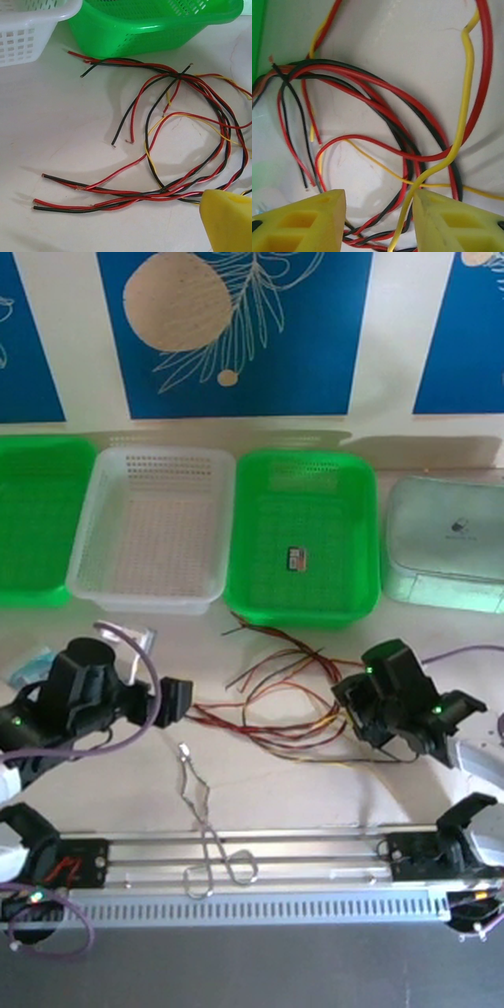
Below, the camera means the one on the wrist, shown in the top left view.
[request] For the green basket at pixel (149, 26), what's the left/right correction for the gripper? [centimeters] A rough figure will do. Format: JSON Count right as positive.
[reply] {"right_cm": 5}
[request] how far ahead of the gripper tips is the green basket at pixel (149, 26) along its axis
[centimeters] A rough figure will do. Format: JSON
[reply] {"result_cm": 18}
